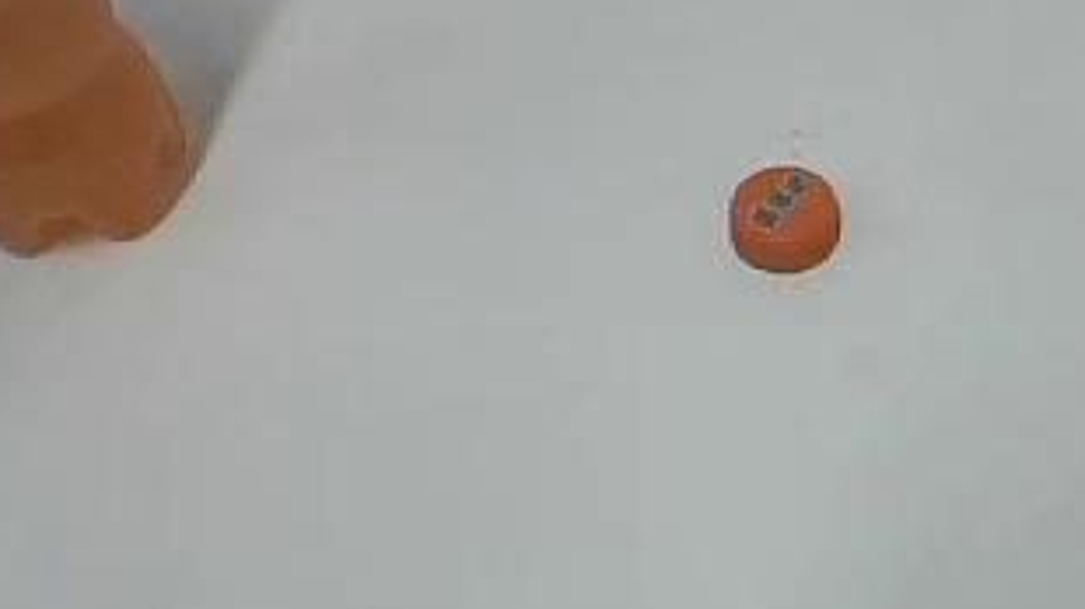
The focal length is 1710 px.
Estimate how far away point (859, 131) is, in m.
0.480
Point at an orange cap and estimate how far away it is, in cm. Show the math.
Location: (782, 211)
Edges: (733, 218), (841, 218)
Size in pixels = 841 - 733 = 108 px
Physical size ≈ 2.8 cm
Depth = focal length * physical size / size in pixels = 1710 * 2.8 / 108 = 44.3 cm
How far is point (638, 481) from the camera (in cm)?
41.5
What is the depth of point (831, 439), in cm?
42.0
